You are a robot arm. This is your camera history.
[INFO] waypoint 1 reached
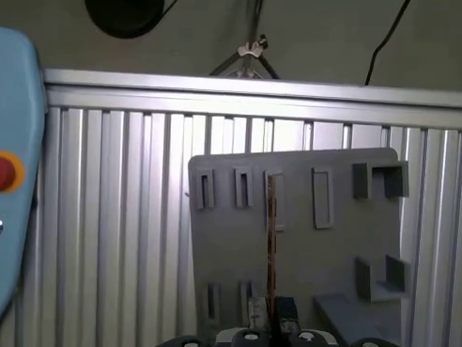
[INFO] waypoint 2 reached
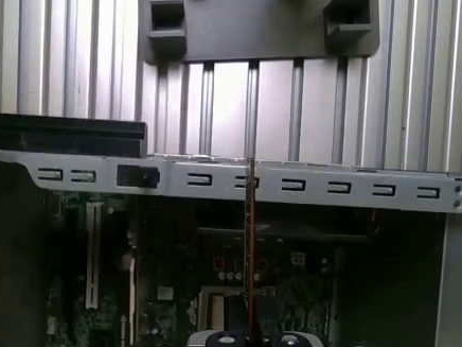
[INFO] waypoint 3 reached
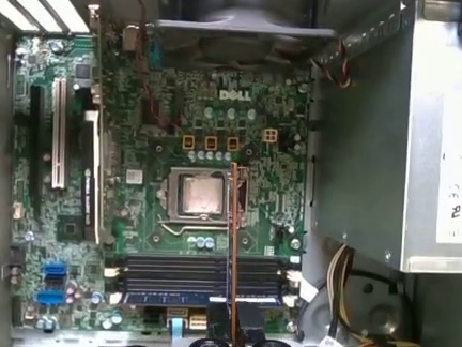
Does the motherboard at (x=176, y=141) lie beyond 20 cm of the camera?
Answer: Yes.
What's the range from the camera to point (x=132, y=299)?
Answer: 32.8 cm.
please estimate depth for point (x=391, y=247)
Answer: 23.5 cm.
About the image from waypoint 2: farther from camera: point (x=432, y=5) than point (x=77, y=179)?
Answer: Yes.
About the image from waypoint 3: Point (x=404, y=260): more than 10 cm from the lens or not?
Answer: Yes.
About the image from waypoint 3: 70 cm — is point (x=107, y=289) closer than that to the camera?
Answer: Yes.
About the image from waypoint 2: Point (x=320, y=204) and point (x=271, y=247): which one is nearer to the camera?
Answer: Point (x=320, y=204).
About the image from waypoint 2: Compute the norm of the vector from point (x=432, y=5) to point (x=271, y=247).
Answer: 25.5 cm.
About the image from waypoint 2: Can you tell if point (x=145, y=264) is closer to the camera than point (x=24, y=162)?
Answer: No.
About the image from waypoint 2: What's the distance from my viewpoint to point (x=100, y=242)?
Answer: 33.8 cm.
